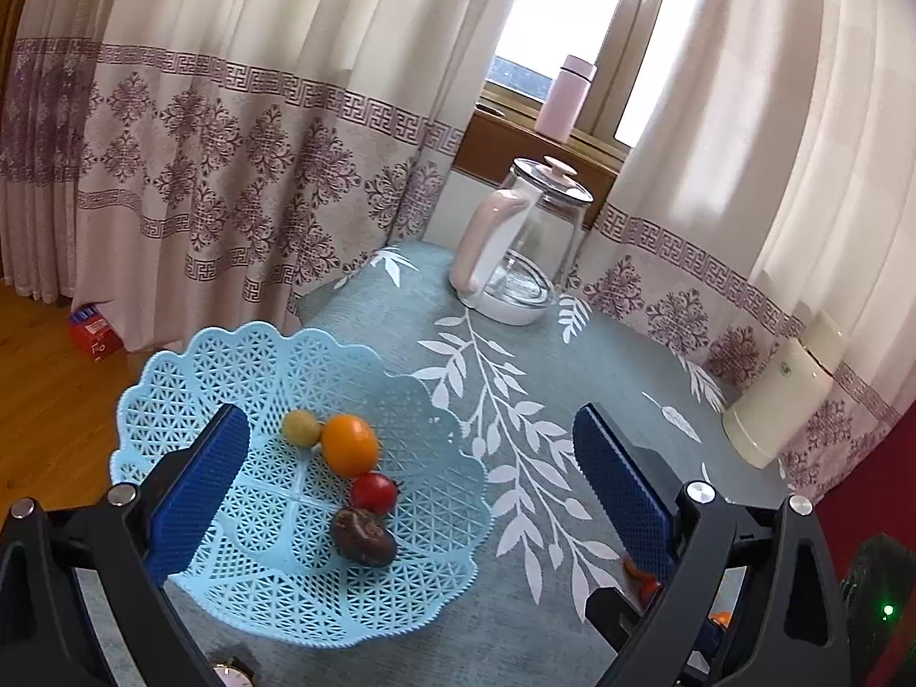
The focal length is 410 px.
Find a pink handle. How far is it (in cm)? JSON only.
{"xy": [502, 205], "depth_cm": 42.3}
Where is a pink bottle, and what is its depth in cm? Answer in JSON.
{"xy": [557, 118], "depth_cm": 63.4}
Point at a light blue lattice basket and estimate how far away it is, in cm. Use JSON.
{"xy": [266, 571], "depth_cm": 17.7}
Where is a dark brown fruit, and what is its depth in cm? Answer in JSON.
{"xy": [362, 540], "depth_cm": 19.1}
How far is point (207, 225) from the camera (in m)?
0.74
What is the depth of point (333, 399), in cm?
29.4
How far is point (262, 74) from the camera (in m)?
0.63
